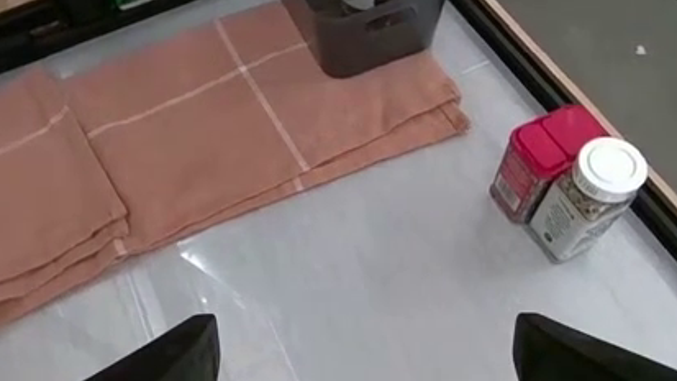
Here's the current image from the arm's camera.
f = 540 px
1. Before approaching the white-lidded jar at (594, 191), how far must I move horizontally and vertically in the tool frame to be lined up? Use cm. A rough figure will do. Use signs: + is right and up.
(17, -4)
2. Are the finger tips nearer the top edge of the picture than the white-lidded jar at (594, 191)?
no
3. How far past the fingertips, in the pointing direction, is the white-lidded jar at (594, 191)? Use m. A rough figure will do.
0.25
